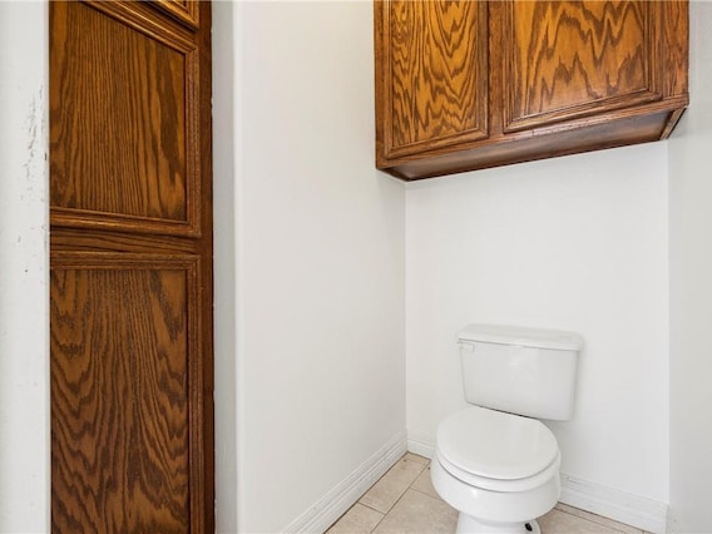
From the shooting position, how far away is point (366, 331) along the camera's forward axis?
5.22ft

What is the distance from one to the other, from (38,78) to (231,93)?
2.59ft

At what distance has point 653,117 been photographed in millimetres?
1120

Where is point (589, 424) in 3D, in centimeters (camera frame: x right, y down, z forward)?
(95, 64, 146)

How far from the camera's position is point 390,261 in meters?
1.76

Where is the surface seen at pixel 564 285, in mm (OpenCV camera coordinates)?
(867, 75, 1495)

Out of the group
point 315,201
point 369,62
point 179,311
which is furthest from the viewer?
point 369,62

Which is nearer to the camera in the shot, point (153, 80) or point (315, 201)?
point (153, 80)

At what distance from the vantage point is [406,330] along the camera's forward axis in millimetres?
1893

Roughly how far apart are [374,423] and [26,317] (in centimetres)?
153

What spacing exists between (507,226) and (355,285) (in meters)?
0.73

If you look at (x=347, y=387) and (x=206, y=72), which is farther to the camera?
(x=347, y=387)

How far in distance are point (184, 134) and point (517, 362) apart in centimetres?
140

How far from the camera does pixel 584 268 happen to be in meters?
1.46

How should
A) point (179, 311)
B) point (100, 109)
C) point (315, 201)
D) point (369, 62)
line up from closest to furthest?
point (100, 109), point (179, 311), point (315, 201), point (369, 62)

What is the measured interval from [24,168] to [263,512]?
1.16m

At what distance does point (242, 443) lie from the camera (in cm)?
107

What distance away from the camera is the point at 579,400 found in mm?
1474

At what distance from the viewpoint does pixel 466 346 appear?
1517mm

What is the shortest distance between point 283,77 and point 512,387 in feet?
4.63

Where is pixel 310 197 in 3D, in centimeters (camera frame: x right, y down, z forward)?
(-16, -25, 130)

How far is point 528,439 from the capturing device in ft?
3.90

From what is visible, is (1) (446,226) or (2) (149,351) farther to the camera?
(1) (446,226)
